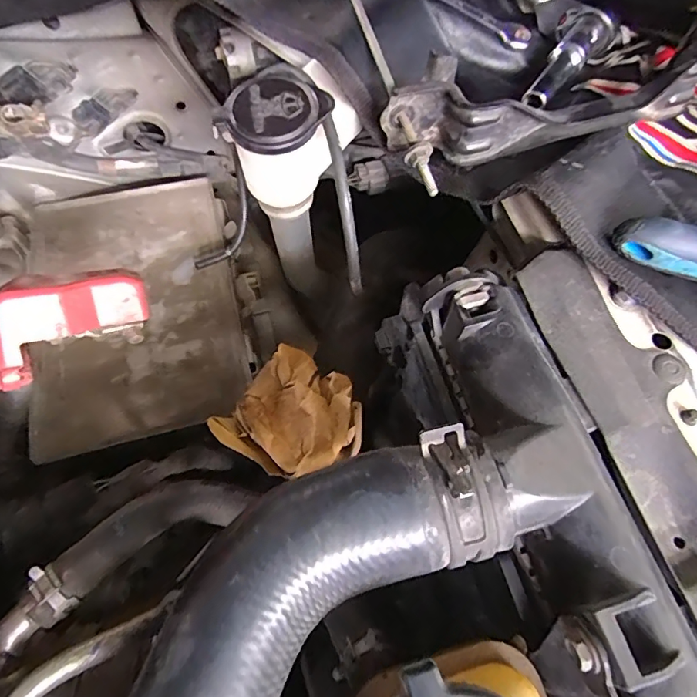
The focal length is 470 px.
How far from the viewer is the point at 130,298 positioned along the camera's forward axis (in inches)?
11.90

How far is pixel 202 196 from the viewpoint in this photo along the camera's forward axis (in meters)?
0.531

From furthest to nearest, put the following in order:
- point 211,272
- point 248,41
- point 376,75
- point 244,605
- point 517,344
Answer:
1. point 211,272
2. point 248,41
3. point 376,75
4. point 517,344
5. point 244,605

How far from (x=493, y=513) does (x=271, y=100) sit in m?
0.242

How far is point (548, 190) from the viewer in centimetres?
24.4

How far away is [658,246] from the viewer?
9.28 inches

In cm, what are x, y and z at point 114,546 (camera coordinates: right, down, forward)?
(-12.6, 10.7, 25.5)

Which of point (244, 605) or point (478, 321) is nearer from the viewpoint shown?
point (244, 605)

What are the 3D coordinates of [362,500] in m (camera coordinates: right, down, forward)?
(0.005, 0.057, 0.175)

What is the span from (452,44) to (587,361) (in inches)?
9.32

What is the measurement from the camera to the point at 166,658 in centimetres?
15.8

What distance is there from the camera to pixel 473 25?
31.7cm

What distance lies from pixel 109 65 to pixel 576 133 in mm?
438

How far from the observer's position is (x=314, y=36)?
28.6 centimetres

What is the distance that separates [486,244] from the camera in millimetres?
324

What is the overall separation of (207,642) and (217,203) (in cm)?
46.6

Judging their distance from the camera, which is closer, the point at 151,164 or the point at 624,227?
the point at 624,227

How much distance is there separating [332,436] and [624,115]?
0.825ft

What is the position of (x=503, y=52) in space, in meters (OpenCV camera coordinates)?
(0.106, -0.202, 0.321)

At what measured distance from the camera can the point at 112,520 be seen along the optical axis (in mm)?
263

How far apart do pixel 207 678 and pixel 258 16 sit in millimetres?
343

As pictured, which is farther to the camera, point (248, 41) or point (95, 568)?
point (248, 41)

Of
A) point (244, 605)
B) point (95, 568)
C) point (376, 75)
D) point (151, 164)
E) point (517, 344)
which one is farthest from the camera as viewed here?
point (151, 164)
